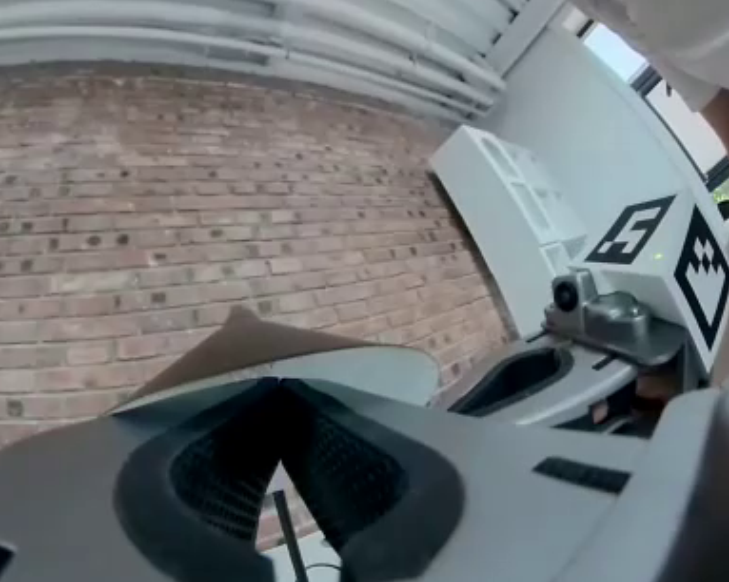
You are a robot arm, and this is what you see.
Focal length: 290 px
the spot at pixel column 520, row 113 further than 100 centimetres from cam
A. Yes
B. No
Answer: A.
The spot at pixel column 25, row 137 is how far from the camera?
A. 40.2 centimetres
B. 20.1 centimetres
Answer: A.
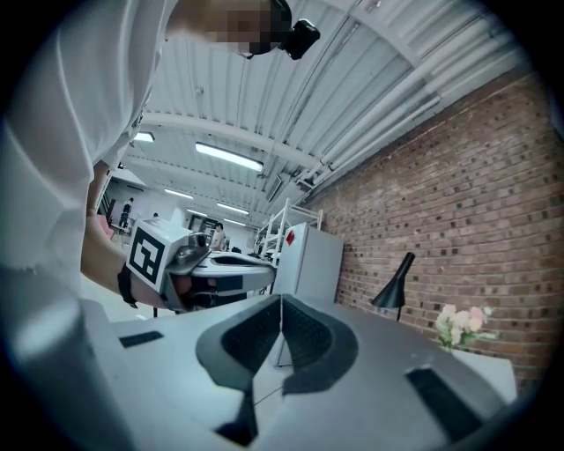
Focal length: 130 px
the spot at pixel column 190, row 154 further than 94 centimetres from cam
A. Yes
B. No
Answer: A.
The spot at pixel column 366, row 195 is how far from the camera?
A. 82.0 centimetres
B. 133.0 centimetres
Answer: B.
